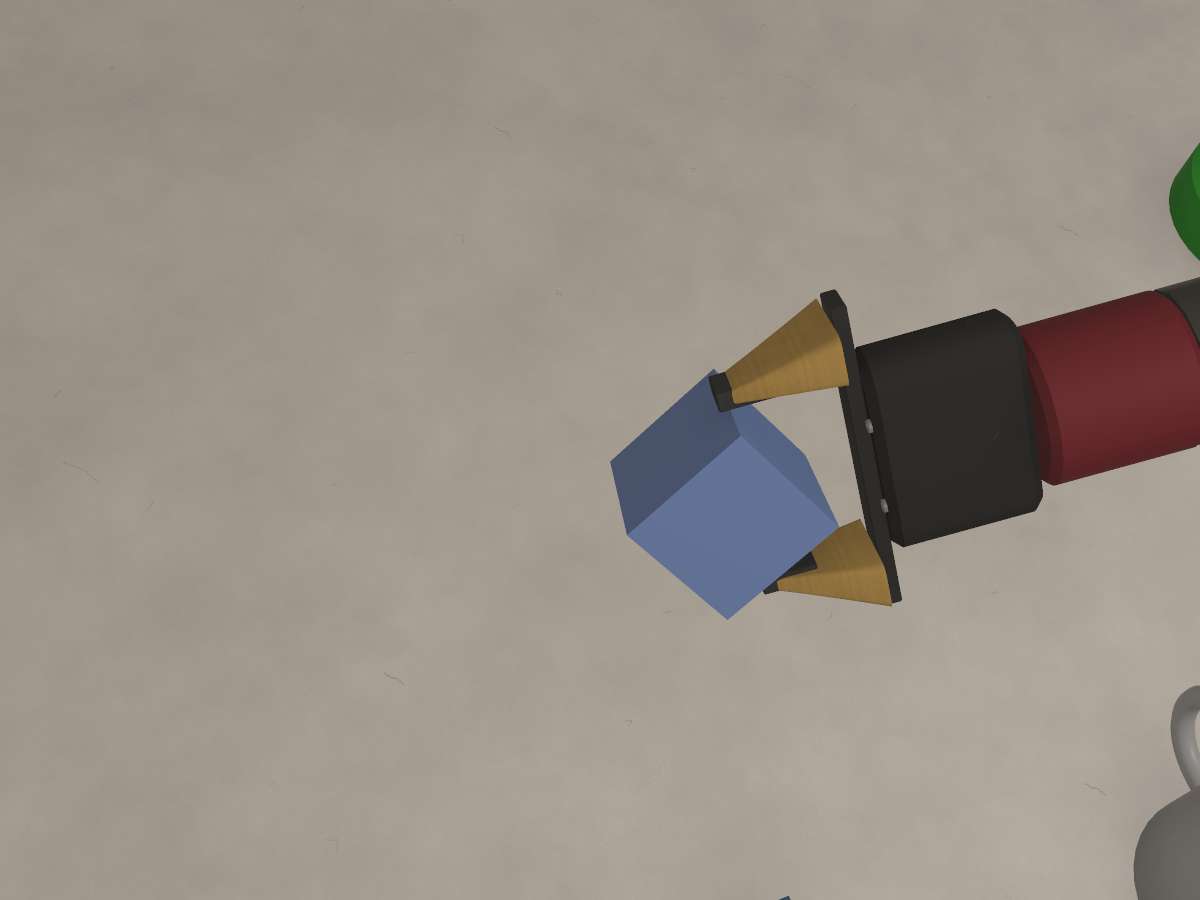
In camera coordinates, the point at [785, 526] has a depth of 520 millimeters.
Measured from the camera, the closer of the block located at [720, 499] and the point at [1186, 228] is the block located at [720, 499].
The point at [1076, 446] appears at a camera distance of 514 millimeters.
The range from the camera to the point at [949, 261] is 788 millimeters.
